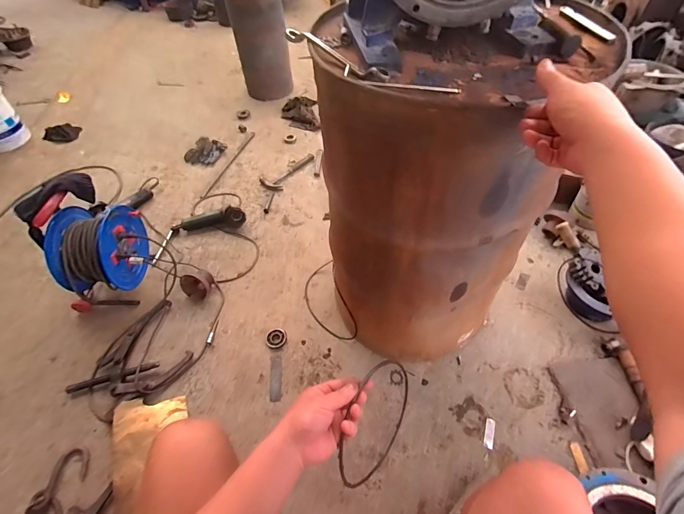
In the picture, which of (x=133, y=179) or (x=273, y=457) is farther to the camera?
(x=133, y=179)

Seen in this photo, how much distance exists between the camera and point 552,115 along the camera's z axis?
0.407m

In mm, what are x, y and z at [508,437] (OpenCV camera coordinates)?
(488, 527, 1033)

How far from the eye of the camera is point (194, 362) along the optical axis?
1.221 metres

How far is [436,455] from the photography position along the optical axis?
1.015 meters

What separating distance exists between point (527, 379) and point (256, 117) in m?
1.930

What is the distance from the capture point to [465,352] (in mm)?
1194

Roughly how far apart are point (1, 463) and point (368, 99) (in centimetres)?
152.9

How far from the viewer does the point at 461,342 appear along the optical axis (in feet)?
3.857

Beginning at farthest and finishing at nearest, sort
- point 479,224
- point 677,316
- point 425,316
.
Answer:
point 425,316 > point 479,224 > point 677,316

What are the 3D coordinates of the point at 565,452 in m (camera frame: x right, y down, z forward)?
(0.636, 0.555, 1.005)

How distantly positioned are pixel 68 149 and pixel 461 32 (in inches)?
85.09

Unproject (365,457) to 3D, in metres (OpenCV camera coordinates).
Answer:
(0.066, 0.570, 1.005)

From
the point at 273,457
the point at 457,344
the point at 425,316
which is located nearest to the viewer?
the point at 273,457

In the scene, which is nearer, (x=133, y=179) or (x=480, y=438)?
(x=480, y=438)

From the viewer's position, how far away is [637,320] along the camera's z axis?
297 millimetres

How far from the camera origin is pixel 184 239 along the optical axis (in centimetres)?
155.8

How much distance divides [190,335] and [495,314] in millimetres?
1117

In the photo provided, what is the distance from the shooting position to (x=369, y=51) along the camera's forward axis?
0.609m

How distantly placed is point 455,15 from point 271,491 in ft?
2.545

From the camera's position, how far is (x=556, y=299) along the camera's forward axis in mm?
1316

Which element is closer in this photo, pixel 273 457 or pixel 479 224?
pixel 273 457

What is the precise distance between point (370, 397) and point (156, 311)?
2.810 ft
